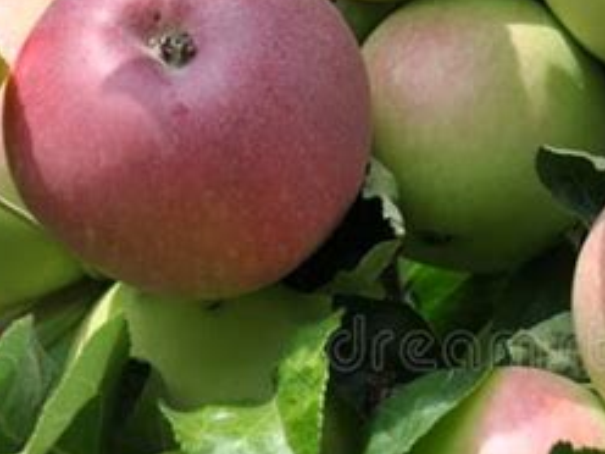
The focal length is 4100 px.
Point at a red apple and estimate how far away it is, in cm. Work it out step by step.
Pixel: (191, 120)
Edge pixels: (10, 106), (367, 140)
Apparent span = √((367 − 10)² + (140 − 106)²) = 359 px
True span ≈ 7.1 cm
Distance from the camera = focal length × true span ÷ apparent span = 4100 × 7.1 ÷ 359 = 81.1 cm
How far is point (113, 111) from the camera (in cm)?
80.4
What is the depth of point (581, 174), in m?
0.82
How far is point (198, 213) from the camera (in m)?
0.80
